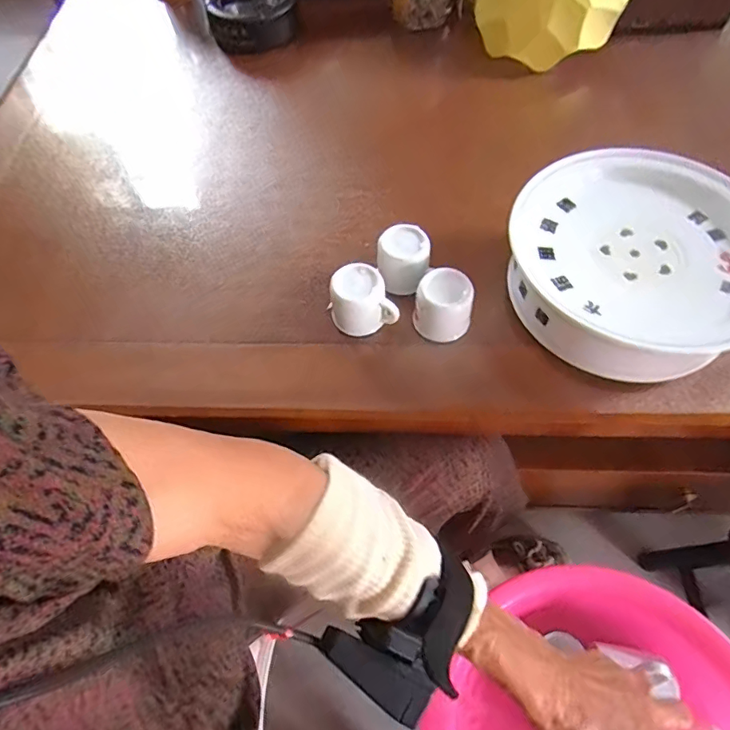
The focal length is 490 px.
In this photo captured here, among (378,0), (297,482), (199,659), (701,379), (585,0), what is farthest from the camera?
(378,0)

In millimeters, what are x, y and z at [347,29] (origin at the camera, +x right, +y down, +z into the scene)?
(-29, -538, 786)

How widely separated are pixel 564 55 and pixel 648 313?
0.457 m

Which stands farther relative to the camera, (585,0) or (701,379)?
(585,0)

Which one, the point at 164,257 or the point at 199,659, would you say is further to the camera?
the point at 164,257

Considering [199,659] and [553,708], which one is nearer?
[553,708]

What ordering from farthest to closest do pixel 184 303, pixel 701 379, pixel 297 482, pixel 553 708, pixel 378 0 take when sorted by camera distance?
1. pixel 378 0
2. pixel 184 303
3. pixel 701 379
4. pixel 553 708
5. pixel 297 482

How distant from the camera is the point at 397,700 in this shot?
0.290 metres

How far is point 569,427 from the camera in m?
0.439

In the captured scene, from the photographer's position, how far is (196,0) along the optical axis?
85.1 centimetres

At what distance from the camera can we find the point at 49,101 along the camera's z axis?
1.209 meters

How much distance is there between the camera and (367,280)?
0.452 m

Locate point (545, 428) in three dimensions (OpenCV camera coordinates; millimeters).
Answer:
(163, 57, 443)

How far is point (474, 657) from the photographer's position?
0.966 ft

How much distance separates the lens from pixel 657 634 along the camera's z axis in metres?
0.490

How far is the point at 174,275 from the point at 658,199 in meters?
0.495

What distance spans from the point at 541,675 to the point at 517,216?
1.187ft

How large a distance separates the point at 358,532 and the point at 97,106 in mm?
1479

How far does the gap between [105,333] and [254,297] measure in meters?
0.155

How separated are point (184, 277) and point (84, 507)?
1.307 ft

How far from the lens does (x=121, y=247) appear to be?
561mm

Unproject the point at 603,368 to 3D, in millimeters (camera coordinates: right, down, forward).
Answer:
(212, 3, 436)

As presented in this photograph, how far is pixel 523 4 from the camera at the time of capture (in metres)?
0.639
